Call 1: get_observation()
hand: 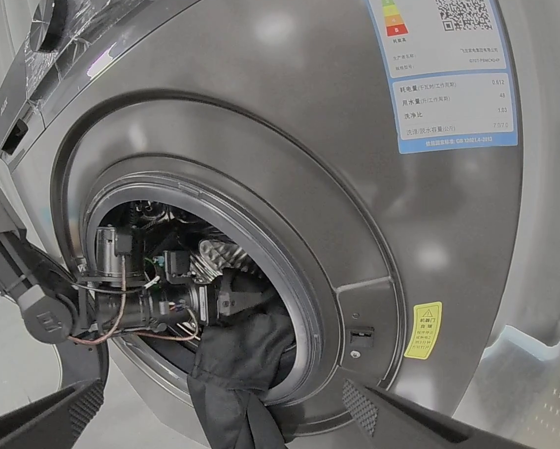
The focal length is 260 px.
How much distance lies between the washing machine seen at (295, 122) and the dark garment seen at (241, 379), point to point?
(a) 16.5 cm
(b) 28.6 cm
b
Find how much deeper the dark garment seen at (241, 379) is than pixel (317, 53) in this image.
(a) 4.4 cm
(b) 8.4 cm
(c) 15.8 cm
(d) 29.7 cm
c
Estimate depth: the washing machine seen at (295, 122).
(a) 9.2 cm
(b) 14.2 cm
b
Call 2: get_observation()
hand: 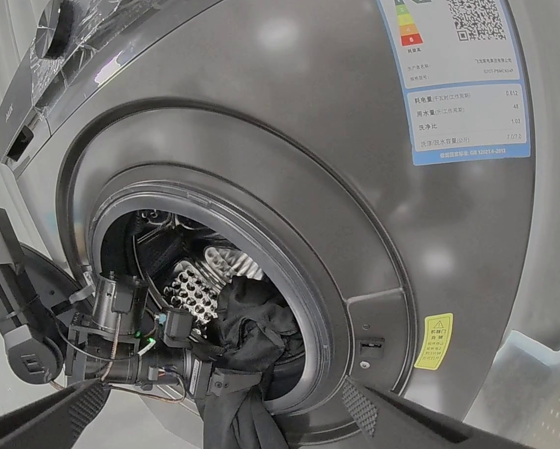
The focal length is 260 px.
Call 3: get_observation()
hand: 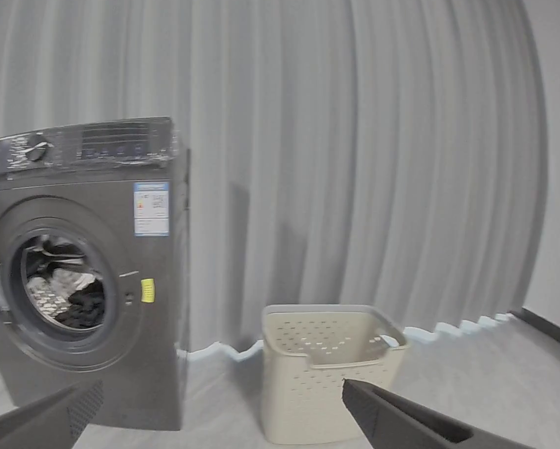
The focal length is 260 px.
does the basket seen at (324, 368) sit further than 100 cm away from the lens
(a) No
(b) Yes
a
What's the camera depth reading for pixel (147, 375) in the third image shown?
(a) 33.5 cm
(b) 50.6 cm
b
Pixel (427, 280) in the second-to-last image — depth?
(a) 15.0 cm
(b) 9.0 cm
a
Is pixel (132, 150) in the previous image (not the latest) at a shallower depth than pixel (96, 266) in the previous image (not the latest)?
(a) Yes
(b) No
a
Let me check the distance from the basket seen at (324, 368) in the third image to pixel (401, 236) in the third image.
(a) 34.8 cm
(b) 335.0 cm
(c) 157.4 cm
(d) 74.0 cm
d
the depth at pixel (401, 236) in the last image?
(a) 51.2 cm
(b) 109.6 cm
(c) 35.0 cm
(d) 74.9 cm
b
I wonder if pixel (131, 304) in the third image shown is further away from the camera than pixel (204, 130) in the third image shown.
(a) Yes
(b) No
b
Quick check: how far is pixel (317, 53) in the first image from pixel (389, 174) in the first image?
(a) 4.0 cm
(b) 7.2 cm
b
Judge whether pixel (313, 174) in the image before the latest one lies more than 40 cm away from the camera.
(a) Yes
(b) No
b
